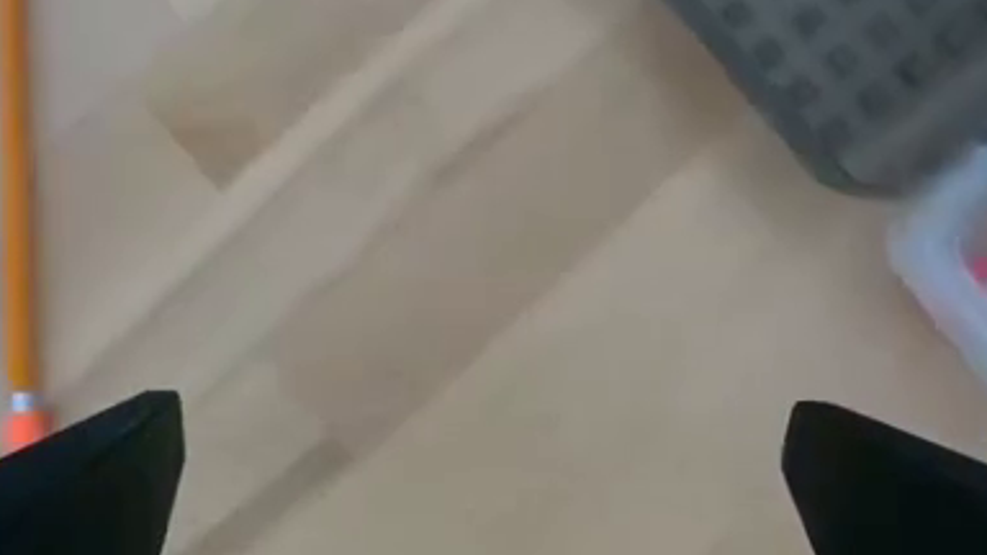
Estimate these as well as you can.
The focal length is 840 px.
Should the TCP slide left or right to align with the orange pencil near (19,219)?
Left

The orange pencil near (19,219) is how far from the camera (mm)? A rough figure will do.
263 millimeters

